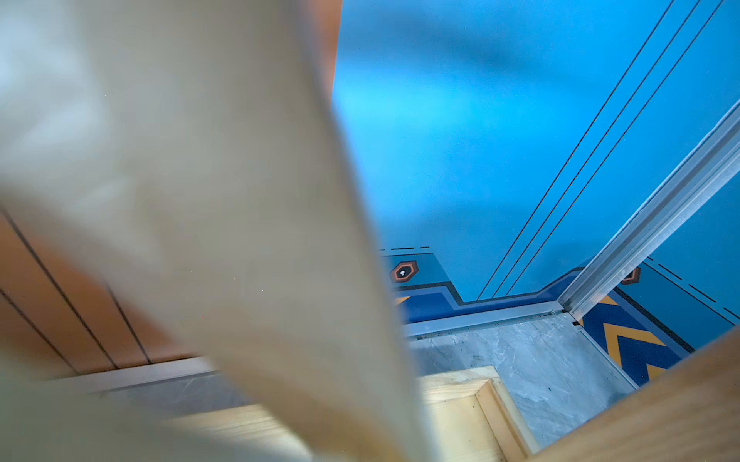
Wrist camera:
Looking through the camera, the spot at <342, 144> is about 23 cm away.
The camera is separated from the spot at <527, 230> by 41 cm.
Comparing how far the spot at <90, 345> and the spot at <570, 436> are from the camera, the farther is the spot at <90, 345>.
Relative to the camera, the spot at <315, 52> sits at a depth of 19 cm.
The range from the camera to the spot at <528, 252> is 45 cm.
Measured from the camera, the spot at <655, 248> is 46 cm away.
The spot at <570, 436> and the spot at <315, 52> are 37 cm apart.
